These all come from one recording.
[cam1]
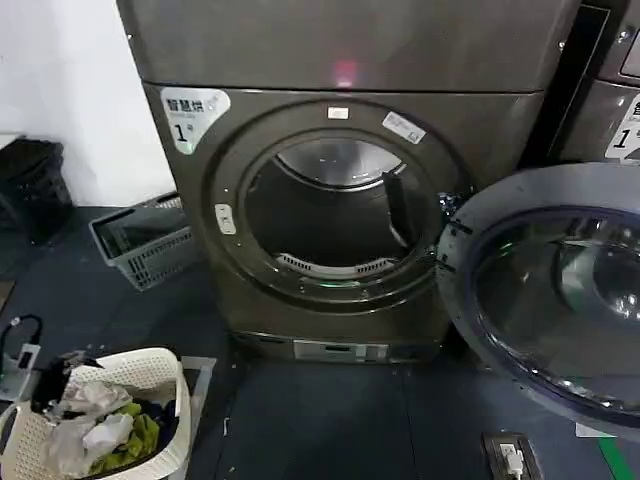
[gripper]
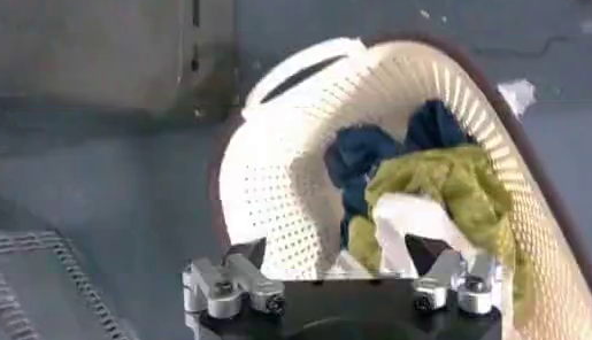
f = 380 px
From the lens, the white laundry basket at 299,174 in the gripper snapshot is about 437 mm away.
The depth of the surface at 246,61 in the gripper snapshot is 511 mm.
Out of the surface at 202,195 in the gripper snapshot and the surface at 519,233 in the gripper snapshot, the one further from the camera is the surface at 202,195 in the gripper snapshot.
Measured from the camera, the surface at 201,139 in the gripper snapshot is 526 mm away.
